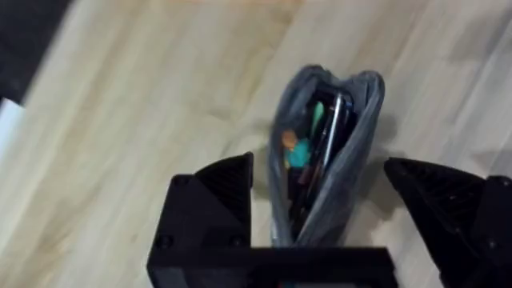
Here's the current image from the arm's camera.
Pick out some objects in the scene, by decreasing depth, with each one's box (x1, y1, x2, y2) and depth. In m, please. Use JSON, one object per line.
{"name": "green pen", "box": [310, 102, 324, 138], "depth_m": 0.333}
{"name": "silver pen", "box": [322, 92, 342, 170], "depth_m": 0.332}
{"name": "gray pencil case", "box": [267, 66, 385, 246], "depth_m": 0.286}

